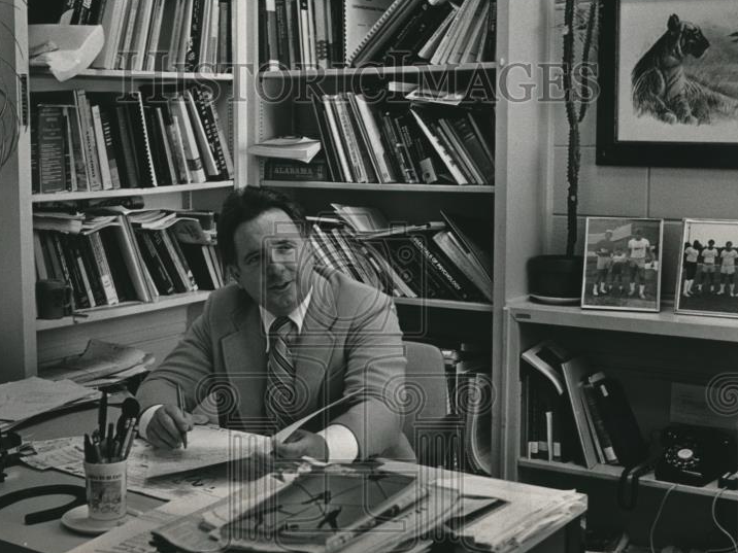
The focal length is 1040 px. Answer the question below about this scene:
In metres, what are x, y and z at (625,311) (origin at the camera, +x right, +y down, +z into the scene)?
(0.73, 0.10, 3.00)

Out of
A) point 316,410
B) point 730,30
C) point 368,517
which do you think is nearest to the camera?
point 368,517

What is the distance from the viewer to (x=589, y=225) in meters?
3.13

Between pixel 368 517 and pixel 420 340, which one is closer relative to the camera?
pixel 368 517

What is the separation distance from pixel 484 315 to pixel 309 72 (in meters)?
1.01

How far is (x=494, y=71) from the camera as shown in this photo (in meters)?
3.23

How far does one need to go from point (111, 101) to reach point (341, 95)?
747 millimetres

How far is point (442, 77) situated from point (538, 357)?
37.7 inches

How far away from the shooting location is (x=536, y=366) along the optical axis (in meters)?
3.10

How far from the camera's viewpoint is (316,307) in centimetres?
240

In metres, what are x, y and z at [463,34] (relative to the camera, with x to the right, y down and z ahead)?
(0.29, -0.76, 3.26)

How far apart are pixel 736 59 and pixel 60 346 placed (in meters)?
2.16

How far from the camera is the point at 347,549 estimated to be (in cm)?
142

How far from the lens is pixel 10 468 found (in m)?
2.02

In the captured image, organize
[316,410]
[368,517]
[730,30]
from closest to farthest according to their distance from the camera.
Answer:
1. [368,517]
2. [316,410]
3. [730,30]

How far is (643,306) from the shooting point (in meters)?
2.98

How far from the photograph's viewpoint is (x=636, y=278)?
3031mm

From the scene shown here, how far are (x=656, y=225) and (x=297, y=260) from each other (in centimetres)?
120

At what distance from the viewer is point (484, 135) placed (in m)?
3.26

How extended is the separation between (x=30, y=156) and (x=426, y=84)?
1271 millimetres

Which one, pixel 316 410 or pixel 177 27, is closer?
pixel 316 410

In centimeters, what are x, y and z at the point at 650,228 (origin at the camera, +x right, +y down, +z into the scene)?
(82, -14, 307)

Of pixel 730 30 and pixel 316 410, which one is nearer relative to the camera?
pixel 316 410
